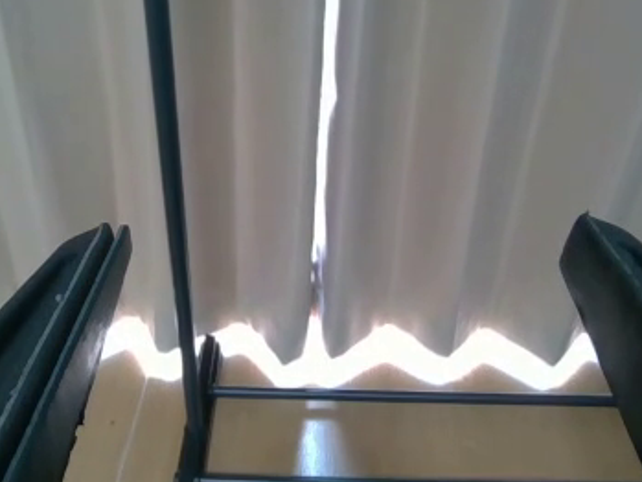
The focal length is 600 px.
| real distance point (534, 459) to point (256, 317) | 480 mm. |
| camera proximity point (256, 317) vs point (462, 157) | Point (462, 157). |
| camera range to point (50, 186) | 827 mm. |
| point (534, 459) depth (from camera) | 886 mm. |
